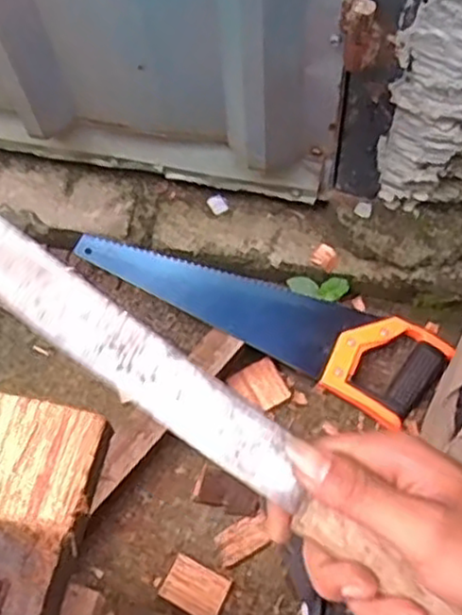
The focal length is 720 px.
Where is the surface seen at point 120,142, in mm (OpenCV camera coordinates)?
(-129, -193, 820)

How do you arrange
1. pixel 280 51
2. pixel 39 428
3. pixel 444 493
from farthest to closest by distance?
pixel 280 51
pixel 39 428
pixel 444 493

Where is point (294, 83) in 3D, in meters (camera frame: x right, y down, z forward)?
(0.060, -0.214, 0.662)

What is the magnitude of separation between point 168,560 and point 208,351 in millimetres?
215

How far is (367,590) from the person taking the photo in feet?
1.07

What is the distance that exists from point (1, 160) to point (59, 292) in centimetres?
63.9

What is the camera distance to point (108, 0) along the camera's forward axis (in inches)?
24.16

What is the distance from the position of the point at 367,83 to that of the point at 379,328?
0.967 ft

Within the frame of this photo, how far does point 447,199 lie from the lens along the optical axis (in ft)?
2.56

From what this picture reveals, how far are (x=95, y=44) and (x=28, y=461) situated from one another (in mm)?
457

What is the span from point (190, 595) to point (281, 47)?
539 mm

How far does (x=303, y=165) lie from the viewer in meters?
0.79

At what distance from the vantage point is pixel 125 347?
1.121ft

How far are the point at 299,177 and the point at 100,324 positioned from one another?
510mm

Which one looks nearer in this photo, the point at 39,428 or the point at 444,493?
the point at 444,493

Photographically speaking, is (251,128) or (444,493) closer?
(444,493)

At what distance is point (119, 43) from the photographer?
66.1 cm

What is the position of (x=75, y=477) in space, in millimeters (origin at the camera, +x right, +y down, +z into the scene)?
(-72, 77, 343)

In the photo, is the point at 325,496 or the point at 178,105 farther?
the point at 178,105

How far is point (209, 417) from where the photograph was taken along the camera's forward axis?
0.34 metres

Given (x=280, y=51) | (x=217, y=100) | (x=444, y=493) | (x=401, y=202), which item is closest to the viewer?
(x=444, y=493)

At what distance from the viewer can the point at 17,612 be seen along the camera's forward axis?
12.29 inches

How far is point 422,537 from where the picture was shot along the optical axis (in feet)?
0.99
